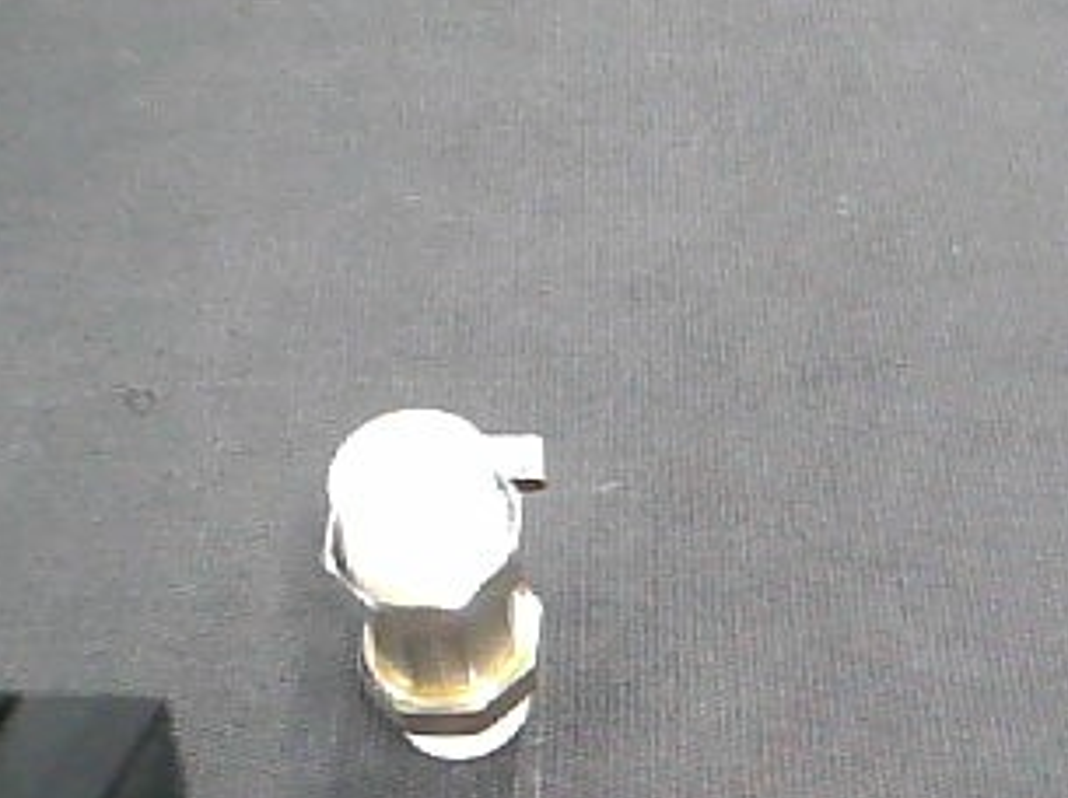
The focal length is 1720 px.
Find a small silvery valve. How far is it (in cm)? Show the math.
Location: (428, 512)
Endpoints: (340, 581), (526, 586)
Span in the image = √((526 − 340)² + (586 − 581)²) = 186 px
Actual span ≈ 4.1 cm
Distance = focal length × actual span / span in the image = 1720 × 4.1 / 186 = 37.9 cm
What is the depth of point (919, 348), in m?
0.512
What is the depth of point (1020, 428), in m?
0.495
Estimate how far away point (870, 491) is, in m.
0.477
